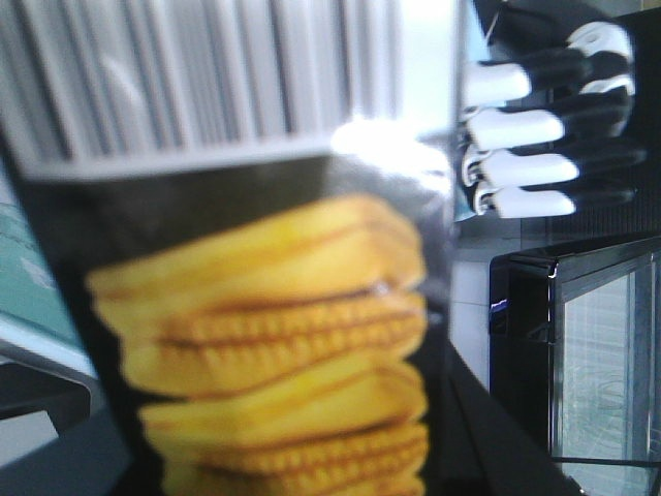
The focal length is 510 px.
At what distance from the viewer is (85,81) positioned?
49mm

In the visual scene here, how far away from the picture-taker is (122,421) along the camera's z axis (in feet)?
0.199

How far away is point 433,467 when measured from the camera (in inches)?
2.48

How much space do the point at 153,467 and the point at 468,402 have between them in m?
0.043

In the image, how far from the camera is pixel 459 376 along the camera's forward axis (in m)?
0.078

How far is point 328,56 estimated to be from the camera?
1.94 inches

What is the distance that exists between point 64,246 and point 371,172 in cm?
3.3

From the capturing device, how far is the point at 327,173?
0.052m

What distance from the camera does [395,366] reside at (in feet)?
0.195

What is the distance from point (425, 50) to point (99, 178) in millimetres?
35

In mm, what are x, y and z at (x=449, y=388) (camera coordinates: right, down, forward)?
(18, 22, 71)

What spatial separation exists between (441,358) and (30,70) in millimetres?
54

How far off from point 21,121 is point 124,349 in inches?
1.03

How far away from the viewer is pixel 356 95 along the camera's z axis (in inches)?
2.00

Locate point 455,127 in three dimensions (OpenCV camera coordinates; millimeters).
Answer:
(15, -11, 55)

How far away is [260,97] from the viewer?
50 millimetres

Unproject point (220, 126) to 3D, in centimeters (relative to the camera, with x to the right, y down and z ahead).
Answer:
(-0.9, -1.0, 5.0)

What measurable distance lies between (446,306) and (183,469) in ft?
0.120
